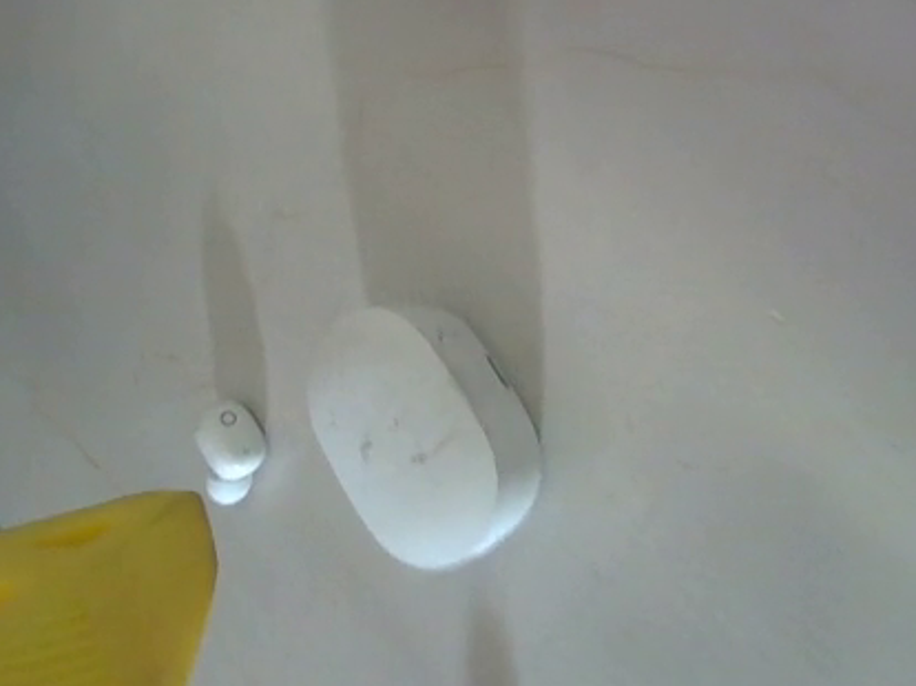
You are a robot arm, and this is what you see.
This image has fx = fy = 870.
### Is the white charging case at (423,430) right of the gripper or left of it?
left

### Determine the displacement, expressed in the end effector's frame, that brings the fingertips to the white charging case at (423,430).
left: 1.2 inches; down: 1.8 inches; forward: 2.9 inches

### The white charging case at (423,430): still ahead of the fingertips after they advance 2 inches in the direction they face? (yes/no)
yes

